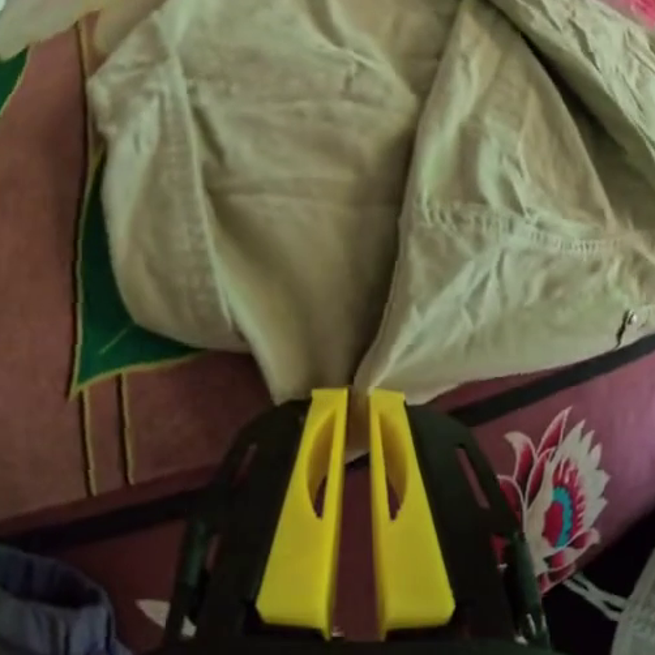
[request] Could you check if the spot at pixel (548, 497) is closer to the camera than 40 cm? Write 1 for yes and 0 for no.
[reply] 1
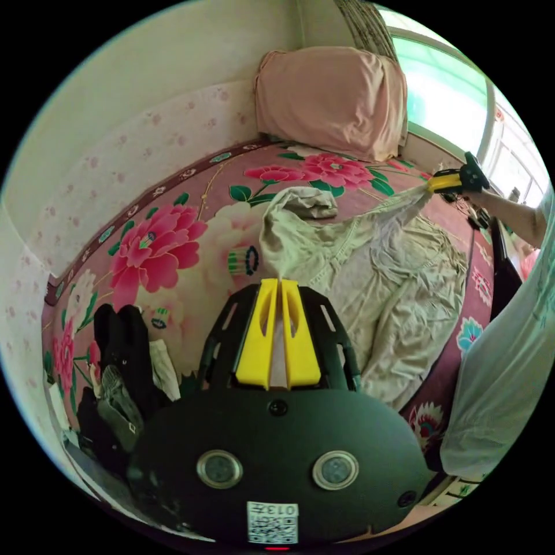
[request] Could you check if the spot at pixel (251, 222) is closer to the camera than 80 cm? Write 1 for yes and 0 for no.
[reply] 1
